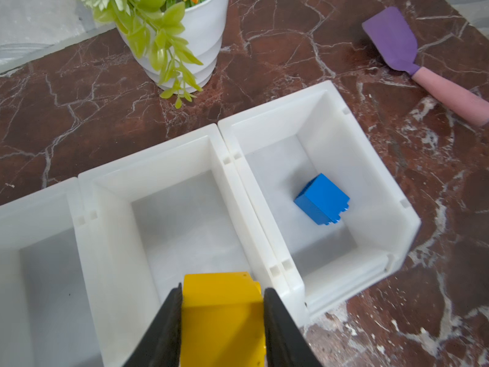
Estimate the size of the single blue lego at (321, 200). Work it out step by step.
Real span: about 4.5 cm
Endpoints: (306, 186), (340, 217)
Span in the image = sqrt((340 - 306)^2 + (217 - 186)^2) = 46 px
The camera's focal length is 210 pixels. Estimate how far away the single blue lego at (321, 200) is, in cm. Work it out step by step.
Depth = focal length * real span / span in the image = 210 * 4.5 / 46 = 20.5 cm
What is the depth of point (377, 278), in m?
0.20
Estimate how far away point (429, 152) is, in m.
0.27
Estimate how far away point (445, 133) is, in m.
0.28
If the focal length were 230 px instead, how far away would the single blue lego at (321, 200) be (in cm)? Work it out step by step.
Depth = focal length * real span / span in the image = 230 * 4.5 / 46 = 22.5 cm
